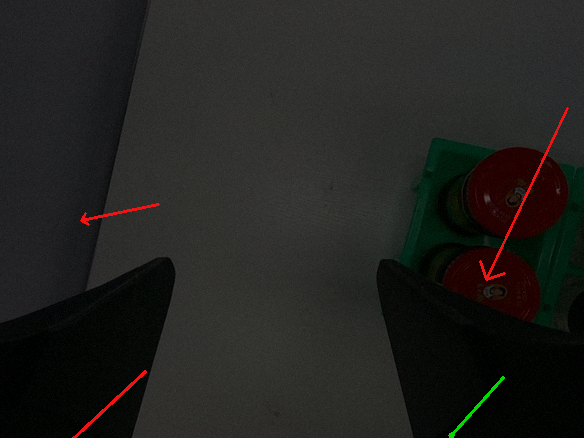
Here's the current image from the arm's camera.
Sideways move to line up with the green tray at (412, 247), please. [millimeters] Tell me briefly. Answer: 117 mm right, roughly.
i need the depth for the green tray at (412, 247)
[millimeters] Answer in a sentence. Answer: It's 322 mm away.
